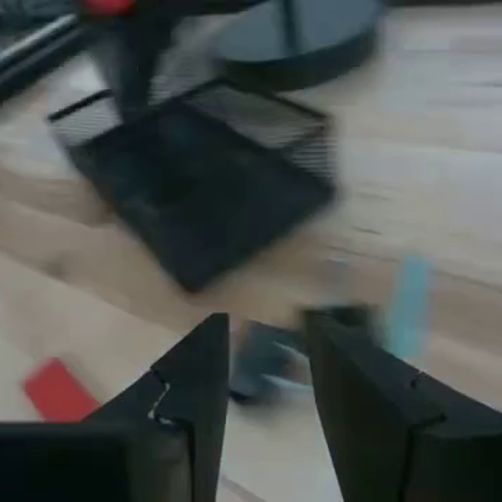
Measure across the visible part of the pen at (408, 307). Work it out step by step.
Physical size ≈ 1.6 cm
Opposite edges: (389, 304), (427, 311)
Size in pixels = √((427 − 389)² + (311 − 304)²) = 39 px
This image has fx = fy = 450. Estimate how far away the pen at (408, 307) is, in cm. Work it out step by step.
Depth = focal length × physical size ÷ size in pixels = 450 × 1.6 ÷ 39 = 18.5 cm
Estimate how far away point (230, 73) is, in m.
0.39
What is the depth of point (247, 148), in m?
0.31
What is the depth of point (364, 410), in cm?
7.4
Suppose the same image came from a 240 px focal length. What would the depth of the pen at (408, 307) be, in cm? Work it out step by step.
Depth = focal length × physical size ÷ size in pixels = 240 × 1.6 ÷ 39 = 9.8 cm
